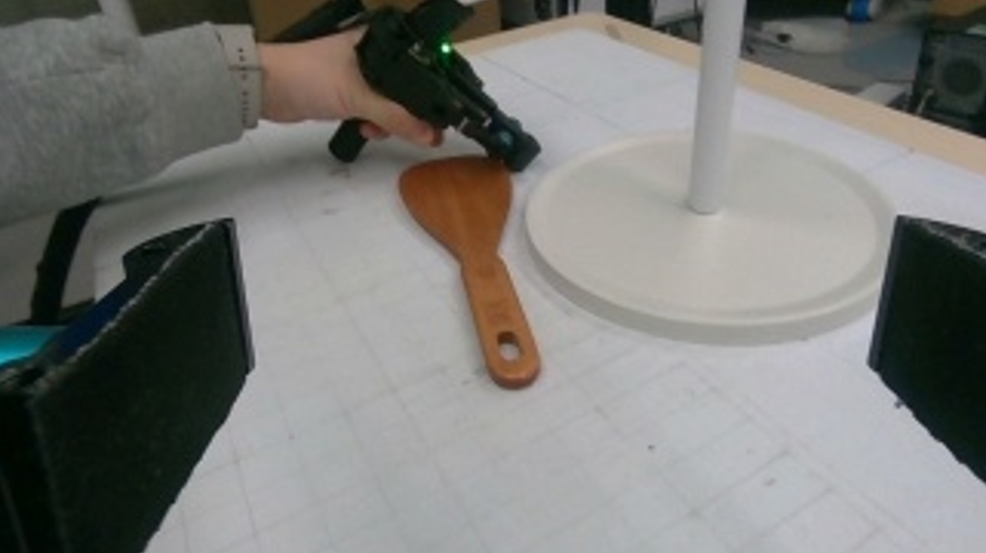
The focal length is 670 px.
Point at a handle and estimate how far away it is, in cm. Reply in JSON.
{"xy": [505, 333], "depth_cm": 31.8}
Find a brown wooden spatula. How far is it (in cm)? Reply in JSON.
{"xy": [453, 188], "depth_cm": 44.7}
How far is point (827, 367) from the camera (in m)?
0.291
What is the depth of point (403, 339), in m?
0.332
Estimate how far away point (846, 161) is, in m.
0.441
